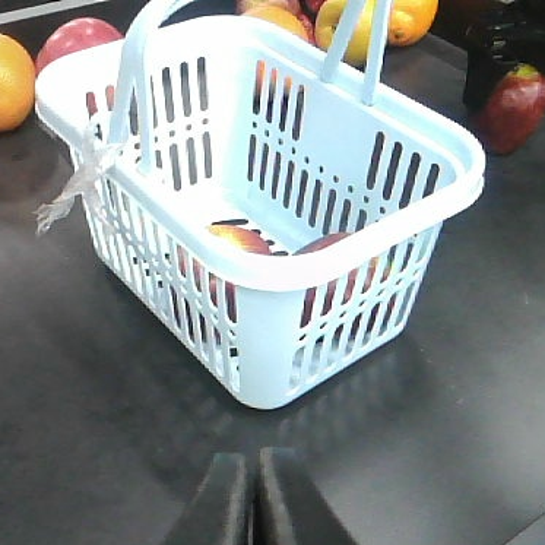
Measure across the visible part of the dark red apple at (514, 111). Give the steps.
Real span ~ 5.6 cm
Edge pixels: (493, 90), (534, 131)
Span in the image = sqrt((534 - 493)**2 + (131 - 90)**2) = 58 px
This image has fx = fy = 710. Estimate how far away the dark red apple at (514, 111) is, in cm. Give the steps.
Distance from the camera = focal length * real span / span in the image = 710 * 5.6 / 58 = 68.6 cm
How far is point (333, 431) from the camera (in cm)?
46.8
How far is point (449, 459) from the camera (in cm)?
45.4
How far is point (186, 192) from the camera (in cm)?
62.0
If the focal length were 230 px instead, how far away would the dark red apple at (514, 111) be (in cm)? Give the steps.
Distance from the camera = focal length * real span / span in the image = 230 * 5.6 / 58 = 22.2 cm
